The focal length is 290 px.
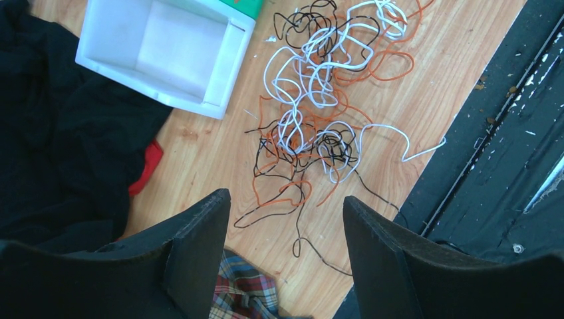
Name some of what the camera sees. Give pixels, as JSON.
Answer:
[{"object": "cables", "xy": [312, 126]}]

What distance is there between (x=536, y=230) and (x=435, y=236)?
92mm

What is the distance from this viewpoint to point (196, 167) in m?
0.396

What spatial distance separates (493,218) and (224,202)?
29.6 cm

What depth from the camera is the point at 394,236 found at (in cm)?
8.8

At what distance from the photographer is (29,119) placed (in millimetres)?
432

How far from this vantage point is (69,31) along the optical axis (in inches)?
17.16

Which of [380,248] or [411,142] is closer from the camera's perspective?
[380,248]

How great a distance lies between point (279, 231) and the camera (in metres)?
0.370

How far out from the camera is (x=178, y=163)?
0.404 metres

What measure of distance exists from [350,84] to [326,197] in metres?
0.134

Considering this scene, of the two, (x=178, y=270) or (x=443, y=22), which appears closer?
(x=178, y=270)

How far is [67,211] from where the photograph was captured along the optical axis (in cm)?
32.5

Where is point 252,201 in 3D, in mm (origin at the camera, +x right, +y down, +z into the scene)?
(-45, 51, 377)

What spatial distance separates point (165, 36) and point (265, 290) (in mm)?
363

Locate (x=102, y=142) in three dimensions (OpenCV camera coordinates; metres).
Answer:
(-0.259, -0.028, 0.399)

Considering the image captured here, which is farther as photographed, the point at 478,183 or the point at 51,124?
the point at 51,124

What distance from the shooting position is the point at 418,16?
0.298m
